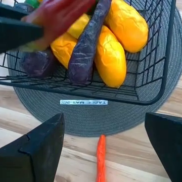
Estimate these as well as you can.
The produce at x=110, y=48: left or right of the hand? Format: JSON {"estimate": "right"}
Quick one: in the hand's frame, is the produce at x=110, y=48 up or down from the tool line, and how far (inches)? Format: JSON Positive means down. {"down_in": -1.1}
